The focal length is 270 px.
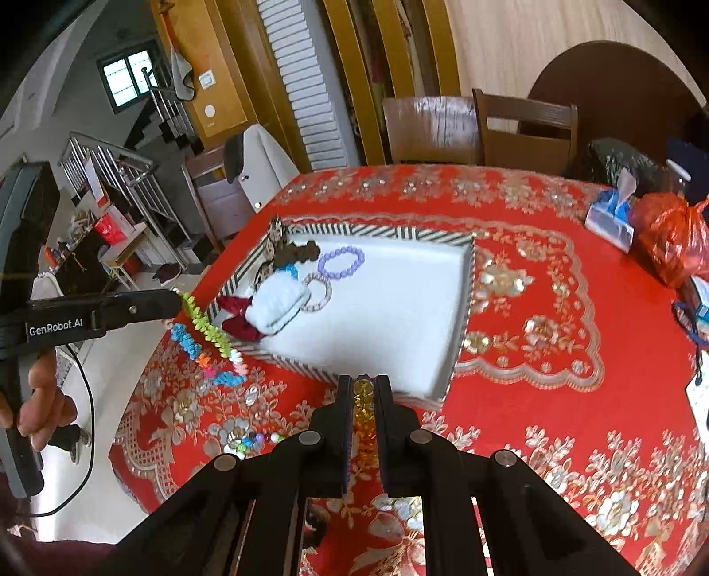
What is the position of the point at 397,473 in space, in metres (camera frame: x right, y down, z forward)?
(0.011, 0.046, 0.069)

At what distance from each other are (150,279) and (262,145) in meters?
2.227

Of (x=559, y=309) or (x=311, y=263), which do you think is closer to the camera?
(x=559, y=309)

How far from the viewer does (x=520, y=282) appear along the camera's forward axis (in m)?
0.312

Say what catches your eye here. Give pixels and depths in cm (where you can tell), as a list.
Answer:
- red tablecloth (554, 355): 24.1 cm
- red cloth (239, 319): 32.2 cm
- tray (461, 319)
- amber bead bracelet (364, 408)
- lilac bead bracelet (341, 262)
- white cloth (279, 306): 32.2 cm

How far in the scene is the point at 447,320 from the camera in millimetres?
297

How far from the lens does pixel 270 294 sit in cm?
32.6

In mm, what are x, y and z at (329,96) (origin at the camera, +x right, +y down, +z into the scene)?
(-113, -892, 854)

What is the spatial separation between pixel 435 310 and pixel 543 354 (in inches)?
5.40

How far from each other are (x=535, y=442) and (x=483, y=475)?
0.197 meters

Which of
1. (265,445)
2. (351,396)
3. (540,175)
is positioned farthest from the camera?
(540,175)

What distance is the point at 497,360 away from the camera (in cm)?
25.7

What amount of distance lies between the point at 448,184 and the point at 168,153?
355.8cm

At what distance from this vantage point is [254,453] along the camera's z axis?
9.67 inches

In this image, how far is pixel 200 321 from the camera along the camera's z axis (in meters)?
0.176

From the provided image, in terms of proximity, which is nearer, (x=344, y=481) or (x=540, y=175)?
(x=344, y=481)

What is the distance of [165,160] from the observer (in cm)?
231.6

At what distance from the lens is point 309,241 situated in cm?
42.0
